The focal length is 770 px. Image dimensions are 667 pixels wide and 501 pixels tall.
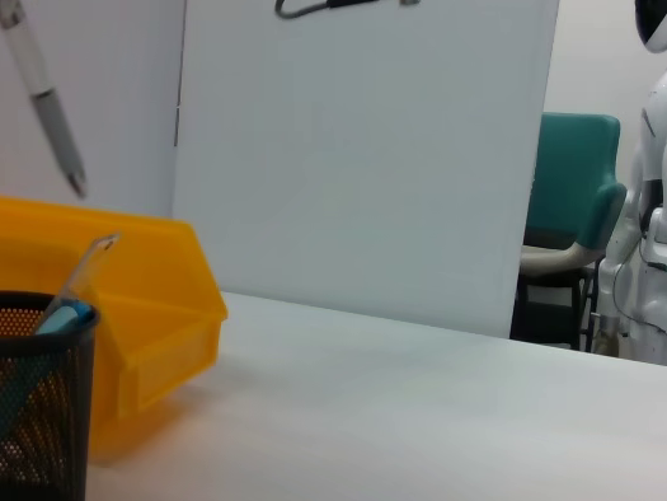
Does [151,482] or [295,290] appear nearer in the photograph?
[151,482]

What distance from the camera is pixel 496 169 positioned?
0.805 metres

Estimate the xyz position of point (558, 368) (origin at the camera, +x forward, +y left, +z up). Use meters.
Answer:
(0.715, -0.205, -0.107)

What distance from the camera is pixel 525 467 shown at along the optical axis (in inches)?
19.33

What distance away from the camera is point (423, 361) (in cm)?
69.2

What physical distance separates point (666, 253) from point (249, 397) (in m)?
1.457

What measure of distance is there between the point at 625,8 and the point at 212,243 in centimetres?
210.2

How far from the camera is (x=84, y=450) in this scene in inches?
13.71

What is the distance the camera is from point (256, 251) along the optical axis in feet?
2.891

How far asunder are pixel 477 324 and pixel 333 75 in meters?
0.308

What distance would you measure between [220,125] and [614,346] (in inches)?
73.56

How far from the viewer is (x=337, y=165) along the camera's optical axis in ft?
2.772

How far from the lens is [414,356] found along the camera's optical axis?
0.703 metres

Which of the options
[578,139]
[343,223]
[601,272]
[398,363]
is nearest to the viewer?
[398,363]

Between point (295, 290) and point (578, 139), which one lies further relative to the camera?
point (578, 139)

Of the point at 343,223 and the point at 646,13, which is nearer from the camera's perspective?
the point at 343,223

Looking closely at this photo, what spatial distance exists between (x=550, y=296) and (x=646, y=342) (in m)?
0.792

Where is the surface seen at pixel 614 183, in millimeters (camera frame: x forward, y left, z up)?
(1541, -549, 131)

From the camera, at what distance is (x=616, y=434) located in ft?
1.860

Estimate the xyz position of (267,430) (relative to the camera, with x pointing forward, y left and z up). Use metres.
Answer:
(0.503, 0.043, -0.117)

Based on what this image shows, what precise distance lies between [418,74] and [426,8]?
0.217 feet

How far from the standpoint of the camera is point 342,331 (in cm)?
77.0

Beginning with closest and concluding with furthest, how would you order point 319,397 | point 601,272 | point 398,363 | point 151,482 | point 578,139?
point 151,482
point 319,397
point 398,363
point 578,139
point 601,272
